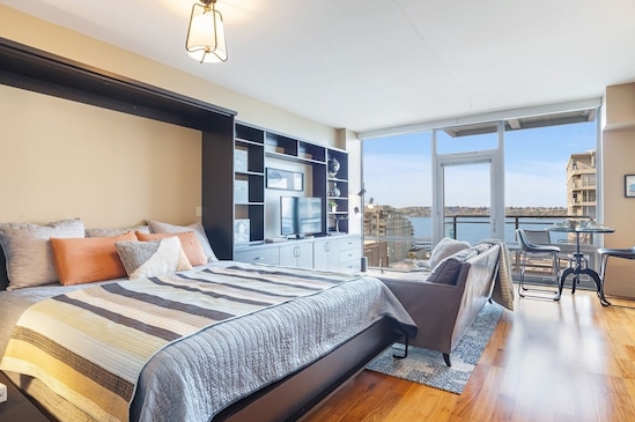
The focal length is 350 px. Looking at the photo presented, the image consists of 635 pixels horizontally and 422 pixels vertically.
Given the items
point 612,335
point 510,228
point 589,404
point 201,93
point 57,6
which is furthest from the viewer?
point 510,228

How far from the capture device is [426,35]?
308 cm

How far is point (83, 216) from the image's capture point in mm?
3022

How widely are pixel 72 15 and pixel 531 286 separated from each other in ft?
20.8

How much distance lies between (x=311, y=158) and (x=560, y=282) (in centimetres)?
383

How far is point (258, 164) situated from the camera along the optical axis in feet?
14.6

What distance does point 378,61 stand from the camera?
3.62m

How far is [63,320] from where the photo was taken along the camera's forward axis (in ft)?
5.29

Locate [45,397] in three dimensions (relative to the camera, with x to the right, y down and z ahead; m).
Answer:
(-1.23, 0.84, 1.57)

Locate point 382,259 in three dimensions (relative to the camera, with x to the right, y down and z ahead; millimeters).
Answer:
(1258, 945, 6913)

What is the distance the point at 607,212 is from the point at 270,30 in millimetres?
4828

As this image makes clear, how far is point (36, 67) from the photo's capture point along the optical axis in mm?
2520

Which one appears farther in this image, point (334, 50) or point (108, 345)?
point (334, 50)

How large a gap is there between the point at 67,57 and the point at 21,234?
1.49 metres

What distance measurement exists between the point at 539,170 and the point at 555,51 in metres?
2.53

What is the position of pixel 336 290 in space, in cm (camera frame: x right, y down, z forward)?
(11, 49, 216)

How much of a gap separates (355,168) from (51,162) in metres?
4.98

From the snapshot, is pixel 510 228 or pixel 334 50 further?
pixel 510 228

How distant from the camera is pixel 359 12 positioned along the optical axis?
106 inches

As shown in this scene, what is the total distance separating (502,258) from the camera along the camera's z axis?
3815mm

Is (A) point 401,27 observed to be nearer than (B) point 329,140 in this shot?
Yes

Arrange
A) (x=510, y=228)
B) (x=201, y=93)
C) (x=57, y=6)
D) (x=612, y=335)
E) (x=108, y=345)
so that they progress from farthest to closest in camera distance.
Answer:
(x=510, y=228), (x=201, y=93), (x=612, y=335), (x=57, y=6), (x=108, y=345)

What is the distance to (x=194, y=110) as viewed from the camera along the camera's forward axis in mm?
3643
